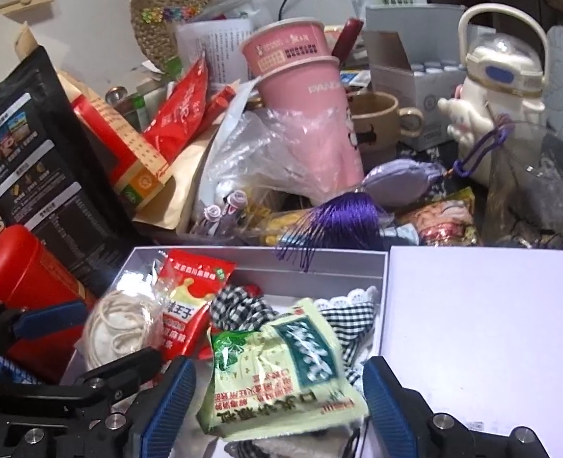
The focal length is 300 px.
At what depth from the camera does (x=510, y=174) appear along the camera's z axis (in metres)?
0.162

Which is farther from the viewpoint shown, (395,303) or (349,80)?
(349,80)

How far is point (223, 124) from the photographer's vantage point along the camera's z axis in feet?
0.874

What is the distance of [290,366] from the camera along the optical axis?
4.43 inches

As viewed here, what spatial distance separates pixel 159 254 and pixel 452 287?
0.742 ft

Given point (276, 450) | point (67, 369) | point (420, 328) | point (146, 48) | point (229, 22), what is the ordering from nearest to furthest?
point (276, 450)
point (420, 328)
point (67, 369)
point (229, 22)
point (146, 48)

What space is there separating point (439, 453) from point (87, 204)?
0.302 meters

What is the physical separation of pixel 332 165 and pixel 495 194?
0.429 feet

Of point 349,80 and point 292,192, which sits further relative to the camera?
point 349,80

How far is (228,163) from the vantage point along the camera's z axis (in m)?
0.194

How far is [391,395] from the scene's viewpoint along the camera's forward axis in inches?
3.20

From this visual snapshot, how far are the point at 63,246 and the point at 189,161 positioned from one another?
152 mm

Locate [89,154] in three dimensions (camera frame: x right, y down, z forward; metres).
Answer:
(-0.167, -0.073, 0.223)

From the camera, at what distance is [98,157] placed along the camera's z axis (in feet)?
0.745

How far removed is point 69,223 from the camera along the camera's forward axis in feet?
0.774

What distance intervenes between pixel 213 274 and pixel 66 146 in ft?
0.580

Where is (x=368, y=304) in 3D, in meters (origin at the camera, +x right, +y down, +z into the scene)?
(0.055, 0.046, 0.180)

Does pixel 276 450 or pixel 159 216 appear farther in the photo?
pixel 159 216

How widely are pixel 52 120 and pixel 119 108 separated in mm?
286

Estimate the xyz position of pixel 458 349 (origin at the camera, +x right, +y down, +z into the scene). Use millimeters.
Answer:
(84, 53, 116)

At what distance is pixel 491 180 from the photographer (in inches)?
7.27

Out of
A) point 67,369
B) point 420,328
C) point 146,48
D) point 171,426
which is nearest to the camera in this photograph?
point 171,426

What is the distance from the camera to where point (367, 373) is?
104mm
